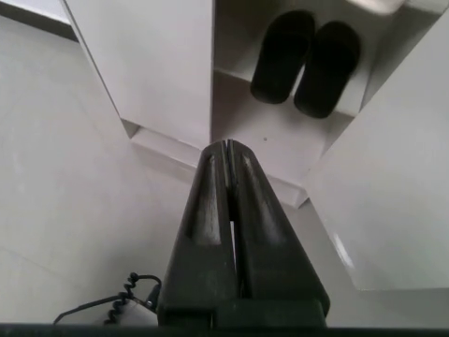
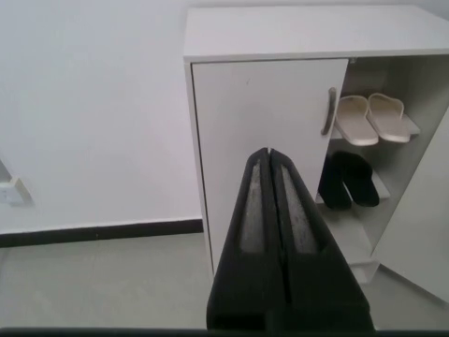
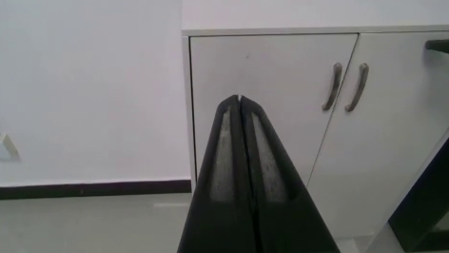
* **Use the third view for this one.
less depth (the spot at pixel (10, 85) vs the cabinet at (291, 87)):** cabinet at (291, 87)
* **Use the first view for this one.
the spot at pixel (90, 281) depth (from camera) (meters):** 0.888
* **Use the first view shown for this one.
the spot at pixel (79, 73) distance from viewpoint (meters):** 1.124
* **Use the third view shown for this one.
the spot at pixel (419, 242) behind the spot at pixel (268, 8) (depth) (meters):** 0.525
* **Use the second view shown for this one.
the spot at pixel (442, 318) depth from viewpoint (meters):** 0.996
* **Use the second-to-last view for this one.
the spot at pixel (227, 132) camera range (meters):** 0.578
